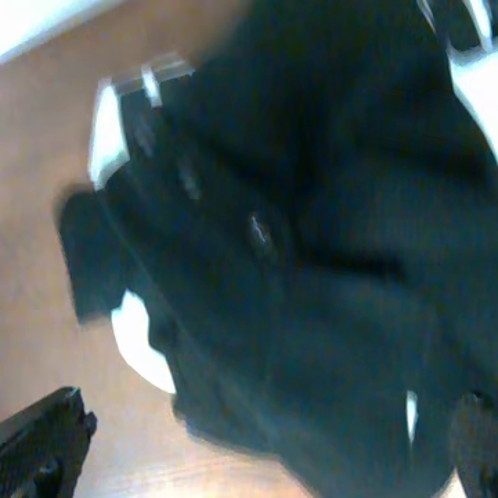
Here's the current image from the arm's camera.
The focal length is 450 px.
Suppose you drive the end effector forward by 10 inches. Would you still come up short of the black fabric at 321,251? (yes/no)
no
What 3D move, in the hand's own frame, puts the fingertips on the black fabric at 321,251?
1.0 inches to the right; 1.0 inches down; 5.3 inches forward
